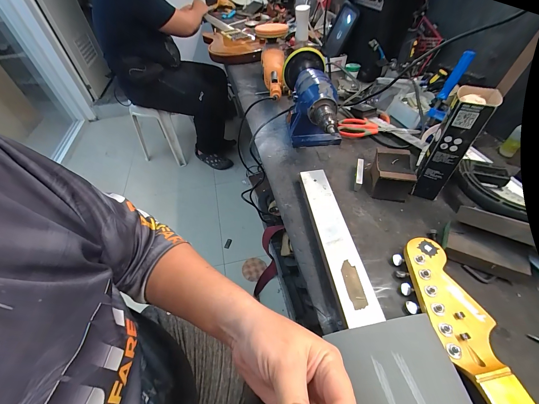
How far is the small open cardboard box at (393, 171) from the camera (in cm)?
48.9
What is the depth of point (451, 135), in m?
0.40
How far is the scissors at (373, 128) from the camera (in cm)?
63.4
